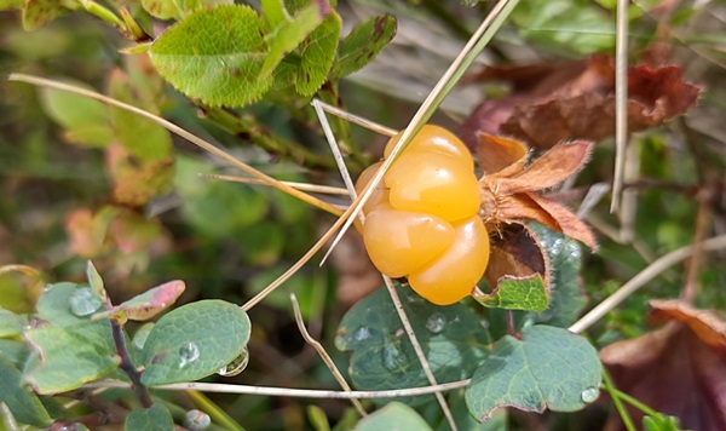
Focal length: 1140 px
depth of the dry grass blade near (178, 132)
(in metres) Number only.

0.116

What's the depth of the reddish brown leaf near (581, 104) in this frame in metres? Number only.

0.126

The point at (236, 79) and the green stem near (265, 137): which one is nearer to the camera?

point at (236, 79)

